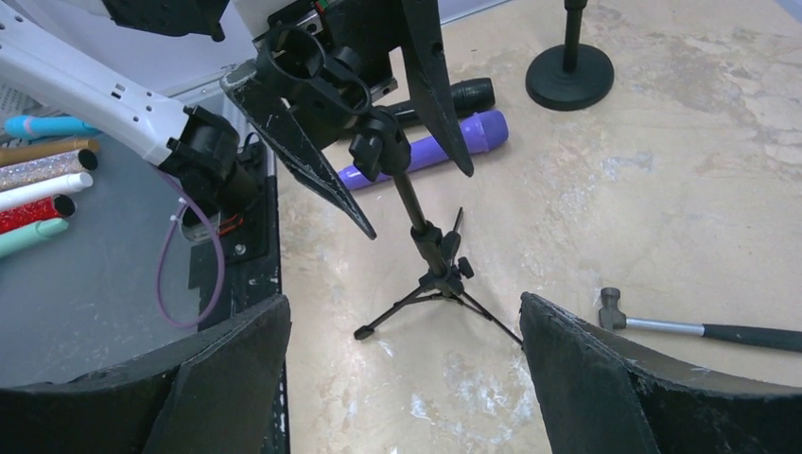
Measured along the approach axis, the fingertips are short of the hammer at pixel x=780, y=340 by 3.5 inches.
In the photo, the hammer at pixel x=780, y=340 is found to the right of the gripper.
